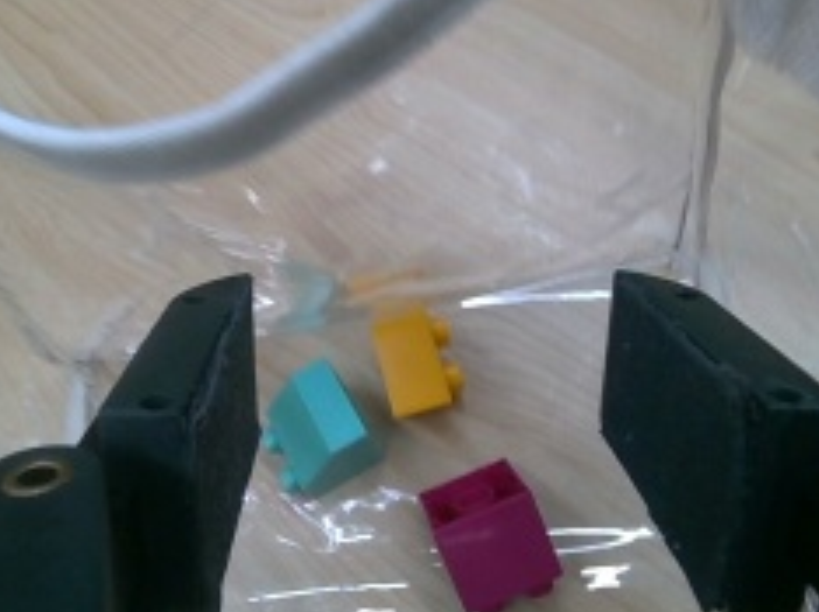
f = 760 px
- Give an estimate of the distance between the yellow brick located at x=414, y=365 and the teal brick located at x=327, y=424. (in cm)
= 3.4
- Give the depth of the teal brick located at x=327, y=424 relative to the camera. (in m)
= 0.243
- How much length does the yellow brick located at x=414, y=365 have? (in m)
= 0.035
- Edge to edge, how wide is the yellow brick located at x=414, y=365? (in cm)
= 2.2
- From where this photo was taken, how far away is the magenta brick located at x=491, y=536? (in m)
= 0.222
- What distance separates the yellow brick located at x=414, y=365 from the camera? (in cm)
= 24.4
